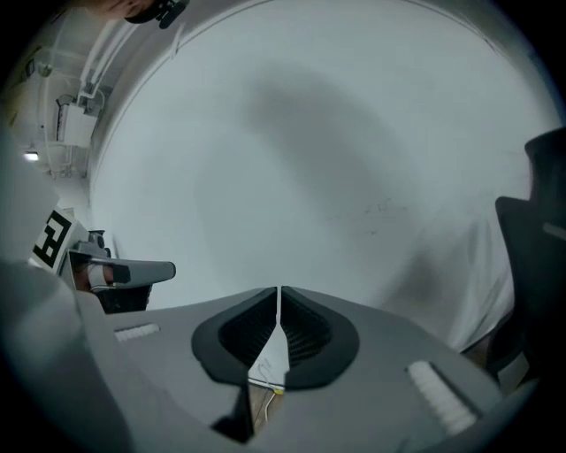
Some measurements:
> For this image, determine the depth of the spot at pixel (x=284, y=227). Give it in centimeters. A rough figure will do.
29 cm
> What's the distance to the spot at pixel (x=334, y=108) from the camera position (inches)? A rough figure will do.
9 in
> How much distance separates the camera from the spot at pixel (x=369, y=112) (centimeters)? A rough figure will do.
20 cm
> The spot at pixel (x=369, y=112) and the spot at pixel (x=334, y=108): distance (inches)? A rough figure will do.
3 in
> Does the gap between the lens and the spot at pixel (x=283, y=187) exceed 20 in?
No
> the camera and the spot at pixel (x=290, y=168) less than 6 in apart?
No
